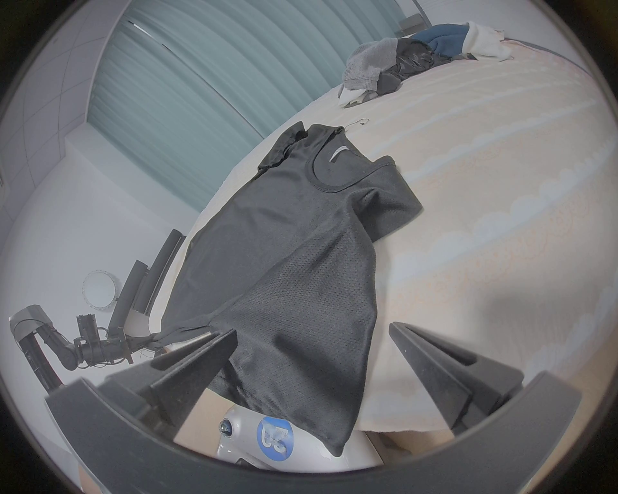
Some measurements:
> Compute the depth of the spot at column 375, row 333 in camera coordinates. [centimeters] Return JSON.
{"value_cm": 7.7}
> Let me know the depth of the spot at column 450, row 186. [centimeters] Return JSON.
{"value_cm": 8.9}
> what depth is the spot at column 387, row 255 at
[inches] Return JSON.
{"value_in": 3.8}
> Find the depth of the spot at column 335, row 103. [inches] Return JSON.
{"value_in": 17.6}
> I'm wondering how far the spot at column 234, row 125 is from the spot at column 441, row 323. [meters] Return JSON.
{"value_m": 1.925}
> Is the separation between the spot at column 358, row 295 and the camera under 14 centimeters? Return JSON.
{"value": true}
